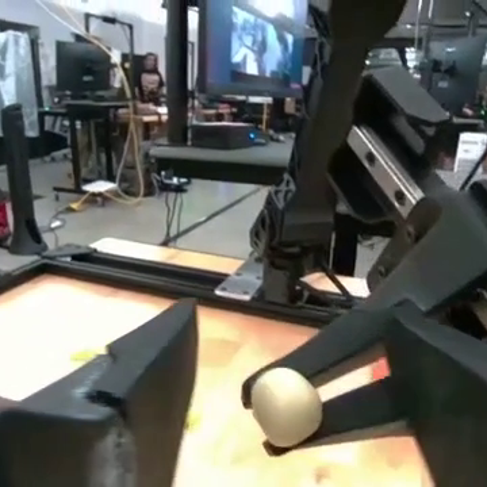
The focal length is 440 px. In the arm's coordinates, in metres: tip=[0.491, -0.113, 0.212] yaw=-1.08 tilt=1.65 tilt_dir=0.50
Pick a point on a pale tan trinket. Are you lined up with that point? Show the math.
Pale tan trinket: at (283, 403)
Spot straight below the gripper: (283, 367)
Gap right in the picture ≈ 0.000 m
Gap up in the picture ≈ -0.009 m
Picture right, in the arm's axes = (cos(yaw), sin(yaw)) = (cos(-1.08), sin(-1.08)) = (0.471, -0.882)
Picture up, in the arm's axes = (-sin(yaw), cos(yaw)) = (0.882, 0.471)
Move = gap right × picture right + gap up × picture up = 0.000 × (0.471, -0.882) + (-0.009) × (0.882, 0.471) = (-0.008, -0.004) m
Target = tip + move = (0.491, -0.113) + (-0.008, -0.004) = (0.483, -0.117) m
Distance to move = √((-0.008)² + (-0.004)²) = 0.009 m
Lined up (within 0.02 m)? 0.009 < 0.02, so yes
